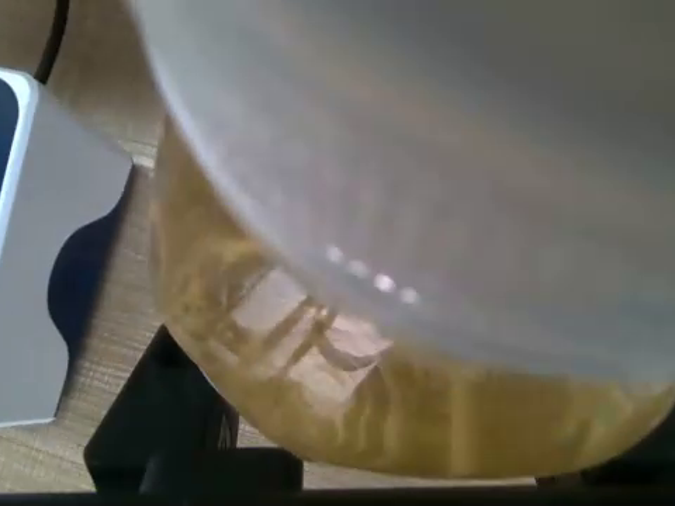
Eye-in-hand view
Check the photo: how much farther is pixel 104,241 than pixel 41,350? Pixel 104,241 is 0.026m farther back.
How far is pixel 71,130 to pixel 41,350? They're about 0.071m apart.
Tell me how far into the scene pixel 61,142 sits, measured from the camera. It's roughly 0.138m from the lens.
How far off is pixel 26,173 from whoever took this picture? 0.128m, roughly.
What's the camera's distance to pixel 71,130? 0.140m.
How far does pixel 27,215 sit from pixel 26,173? approx 0.012m
